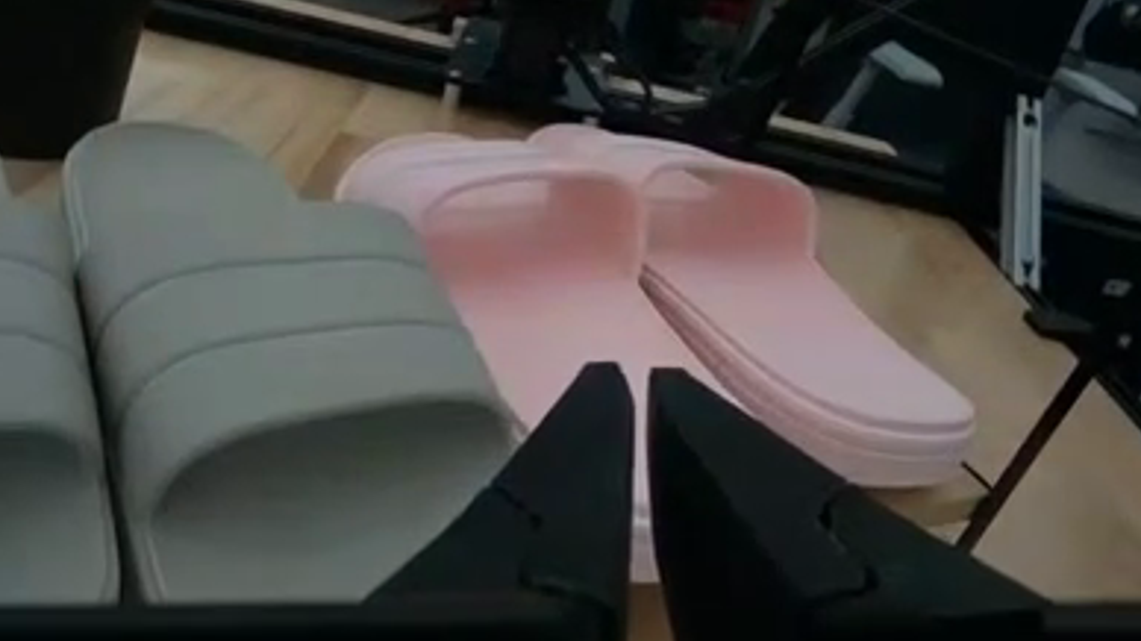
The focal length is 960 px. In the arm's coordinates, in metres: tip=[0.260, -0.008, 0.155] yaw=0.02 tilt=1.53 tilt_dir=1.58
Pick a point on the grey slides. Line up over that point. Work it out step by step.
Grey slides: at (45, 363)
Where the gripper would land: below the image
Gap right in the image: about -0.101 m
Gap up in the image: about 0.077 m
Image right, in the arm's axes = (cos(yaw), sin(yaw)) = (cos(0.02), sin(0.02)) = (1.000, 0.020)
Image up, in the arm's axes = (-sin(yaw), cos(yaw)) = (-0.020, 1.000)
Move = gap right * image right + gap up * image up = -0.101 * (1.000, 0.020) + 0.077 * (-0.020, 1.000) = (-0.103, 0.075) m
Target = tip + move = (0.260, -0.008) + (-0.103, 0.075) = (0.157, 0.067) m
Distance to move = sqrt((-0.103)^2 + 0.075^2) = 0.127 m
Lined up already (within 0.02 m)? 0.127 >= 0.02, so no
